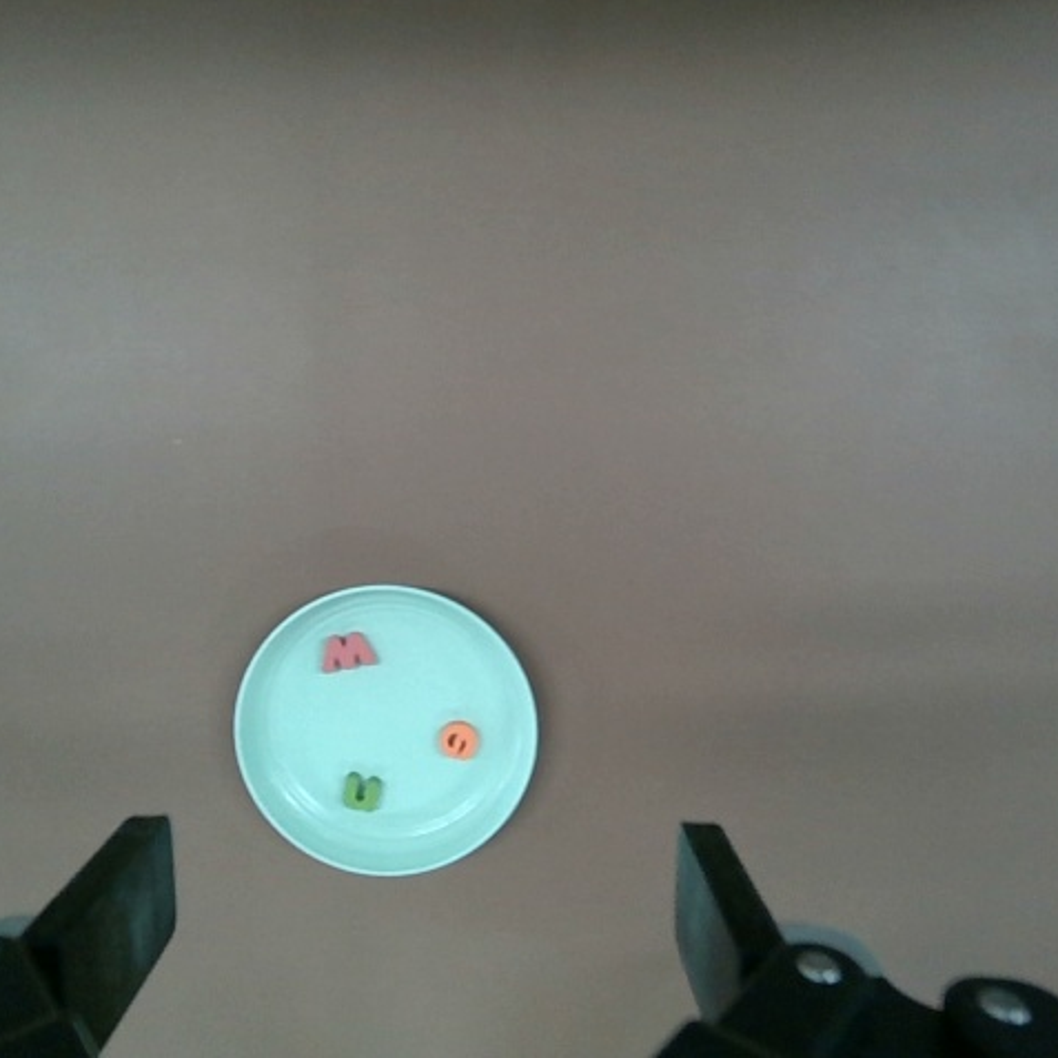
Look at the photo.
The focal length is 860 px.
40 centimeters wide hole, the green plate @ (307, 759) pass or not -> Yes.
